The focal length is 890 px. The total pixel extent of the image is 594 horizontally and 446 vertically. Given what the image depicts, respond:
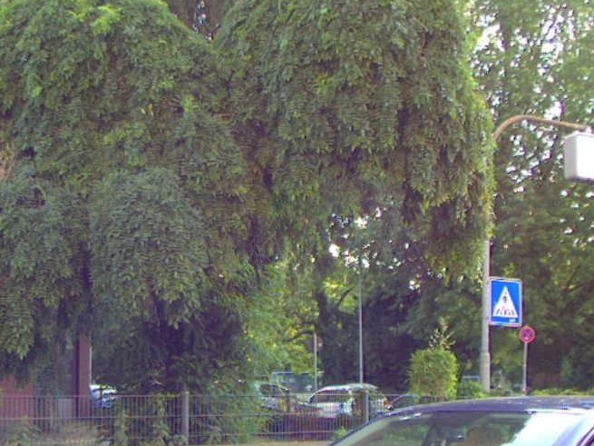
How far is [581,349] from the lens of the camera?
30499 mm

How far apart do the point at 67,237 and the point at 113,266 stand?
2.33 ft

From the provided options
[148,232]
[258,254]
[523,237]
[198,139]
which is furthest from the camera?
[523,237]

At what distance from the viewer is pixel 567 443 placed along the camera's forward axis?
13.3 ft

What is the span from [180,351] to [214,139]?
288 centimetres

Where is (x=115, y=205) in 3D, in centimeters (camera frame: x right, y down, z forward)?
(-160, -16, 787)

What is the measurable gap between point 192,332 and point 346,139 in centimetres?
306

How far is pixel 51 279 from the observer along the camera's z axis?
803 cm

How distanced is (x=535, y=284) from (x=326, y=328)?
13.9 metres

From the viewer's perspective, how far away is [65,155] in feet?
27.8

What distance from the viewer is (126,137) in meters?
8.44

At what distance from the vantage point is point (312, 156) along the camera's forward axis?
8.54 metres

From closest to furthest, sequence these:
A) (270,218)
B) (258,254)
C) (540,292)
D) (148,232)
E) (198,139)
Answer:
1. (148,232)
2. (198,139)
3. (270,218)
4. (258,254)
5. (540,292)

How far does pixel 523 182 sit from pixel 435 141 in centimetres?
2709

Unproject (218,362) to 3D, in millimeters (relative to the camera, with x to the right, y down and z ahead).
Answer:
(-939, 1599, 10717)

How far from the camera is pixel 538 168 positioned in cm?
3390

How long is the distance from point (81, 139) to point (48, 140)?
0.32 metres

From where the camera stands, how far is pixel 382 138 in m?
8.52

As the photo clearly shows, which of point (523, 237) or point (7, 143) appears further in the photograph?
point (523, 237)

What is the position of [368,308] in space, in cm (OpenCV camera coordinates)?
(311, 373, 4197)

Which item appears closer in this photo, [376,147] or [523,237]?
[376,147]

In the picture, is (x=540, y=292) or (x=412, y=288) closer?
(x=540, y=292)

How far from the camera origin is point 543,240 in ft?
98.7
